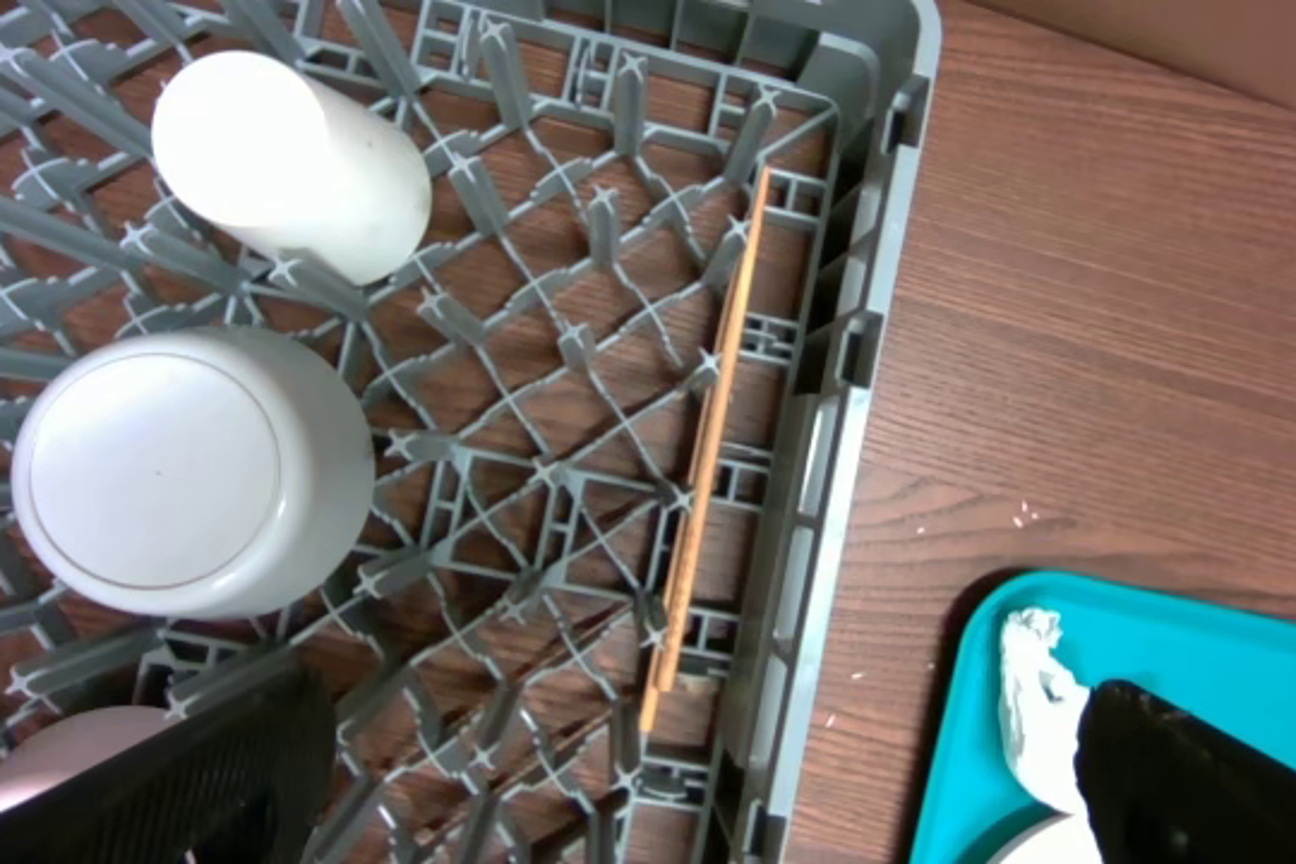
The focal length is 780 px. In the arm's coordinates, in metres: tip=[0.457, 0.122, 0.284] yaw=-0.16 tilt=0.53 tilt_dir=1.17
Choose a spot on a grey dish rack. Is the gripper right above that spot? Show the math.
Grey dish rack: at (764, 58)
Going straight down, the gripper lands at: (626, 539)
Offset right in the picture ~ 0.061 m
Offset up in the picture ~ 0.229 m
Picture right, in the arm's axes = (cos(yaw), sin(yaw)) = (cos(-0.16), sin(-0.16)) = (0.987, -0.159)
Picture up, in the arm's axes = (-sin(yaw), cos(yaw)) = (0.159, 0.987)
Move = offset right * picture right + offset up * picture up = 0.061 * (0.987, -0.159) + 0.229 * (0.159, 0.987) = (0.097, 0.216) m
New position = tip + move = (0.457, 0.122) + (0.097, 0.216) = (0.554, 0.338) m
Distance to move = sqrt(0.097**2 + 0.216**2) = 0.237 m
Lined up (within 0.02 m)? 0.237 >= 0.02, so no
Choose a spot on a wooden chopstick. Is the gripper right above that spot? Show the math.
Wooden chopstick: at (733, 325)
Going straight down, the gripper lands at: (626, 539)
Offset right in the picture ~ 0.043 m
Offset up in the picture ~ 0.094 m
Picture right, in the arm's axes = (cos(yaw), sin(yaw)) = (cos(-0.16), sin(-0.16)) = (0.987, -0.159)
Picture up, in the arm's axes = (-sin(yaw), cos(yaw)) = (0.159, 0.987)
Move = offset right * picture right + offset up * picture up = 0.043 * (0.987, -0.159) + 0.094 * (0.159, 0.987) = (0.057, 0.086) m
New position = tip + move = (0.457, 0.122) + (0.057, 0.086) = (0.514, 0.208) m
Distance to move = sqrt(0.057**2 + 0.086**2) = 0.103 m
Lined up (within 0.02 m)? 0.103 >= 0.02, so no
